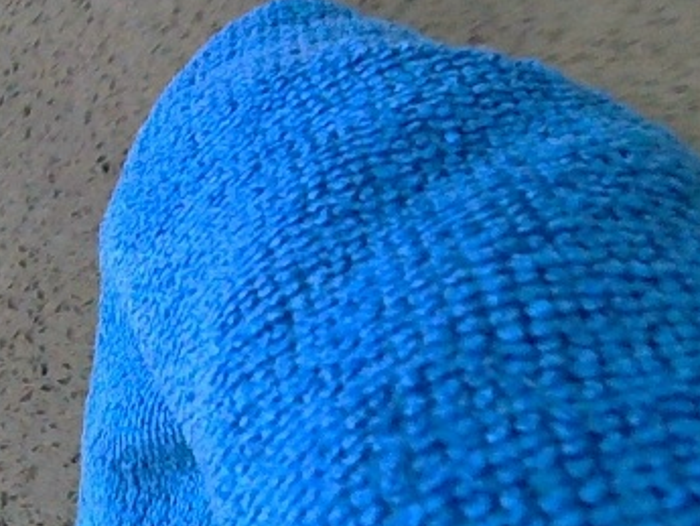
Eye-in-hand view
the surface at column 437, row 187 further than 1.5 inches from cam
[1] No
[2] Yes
[2]
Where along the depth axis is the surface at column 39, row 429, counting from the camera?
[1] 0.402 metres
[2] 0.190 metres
[2]
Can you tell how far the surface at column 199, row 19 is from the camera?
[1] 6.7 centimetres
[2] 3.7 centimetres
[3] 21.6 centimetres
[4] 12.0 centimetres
[3]
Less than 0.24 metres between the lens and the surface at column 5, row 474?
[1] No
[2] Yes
[2]
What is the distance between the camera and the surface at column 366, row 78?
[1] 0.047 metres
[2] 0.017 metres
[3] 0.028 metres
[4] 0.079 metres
[4]
